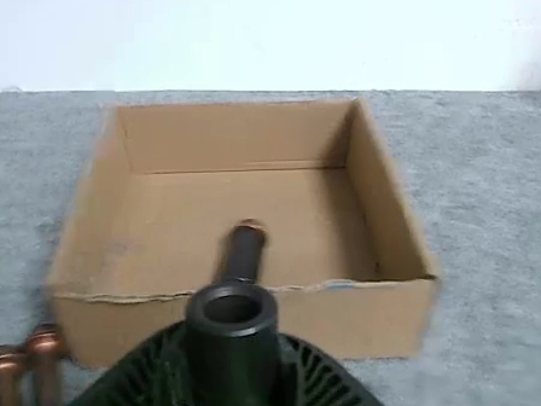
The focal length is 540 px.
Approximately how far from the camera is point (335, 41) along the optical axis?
0.44 m

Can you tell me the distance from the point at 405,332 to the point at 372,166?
0.341ft

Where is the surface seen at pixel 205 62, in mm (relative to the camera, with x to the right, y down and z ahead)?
(-53, -114, 450)

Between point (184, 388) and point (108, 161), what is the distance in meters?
0.21

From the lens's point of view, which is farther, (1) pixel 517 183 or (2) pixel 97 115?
(2) pixel 97 115

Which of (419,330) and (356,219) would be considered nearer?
(419,330)

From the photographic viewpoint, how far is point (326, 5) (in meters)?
0.42

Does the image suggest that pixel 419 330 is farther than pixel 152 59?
No

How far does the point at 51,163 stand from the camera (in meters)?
0.37

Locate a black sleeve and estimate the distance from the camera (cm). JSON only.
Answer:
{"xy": [232, 314], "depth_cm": 11.9}

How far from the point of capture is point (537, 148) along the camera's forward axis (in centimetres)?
39.5

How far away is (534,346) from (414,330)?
0.06 m

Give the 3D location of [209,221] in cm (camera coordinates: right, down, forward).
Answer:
(-3.6, 1.1, 32.2)

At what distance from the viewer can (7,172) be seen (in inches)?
14.36

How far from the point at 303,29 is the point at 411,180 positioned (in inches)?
6.19

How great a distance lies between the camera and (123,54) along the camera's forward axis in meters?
0.44

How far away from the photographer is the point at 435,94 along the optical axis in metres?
0.46

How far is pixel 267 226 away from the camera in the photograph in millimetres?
318
